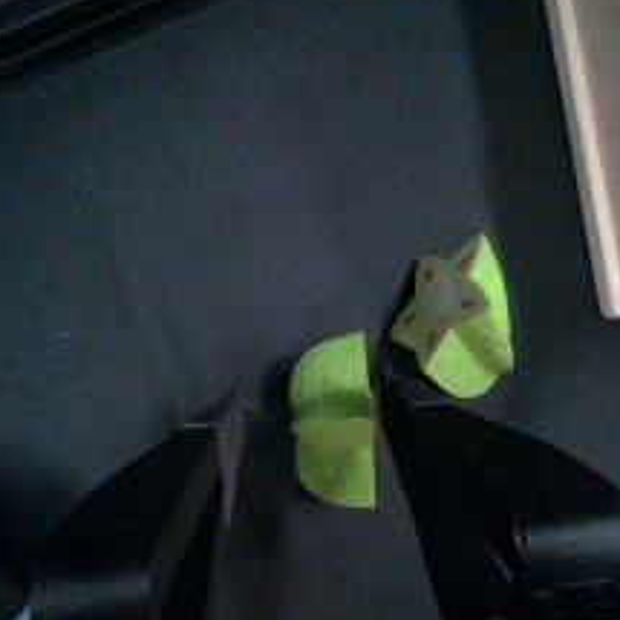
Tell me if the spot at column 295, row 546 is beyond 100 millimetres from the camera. Yes.
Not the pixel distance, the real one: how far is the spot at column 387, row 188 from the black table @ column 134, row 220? 12.0 centimetres.
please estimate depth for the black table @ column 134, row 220 20.2 centimetres.
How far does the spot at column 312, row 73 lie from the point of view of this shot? 22.2 centimetres.
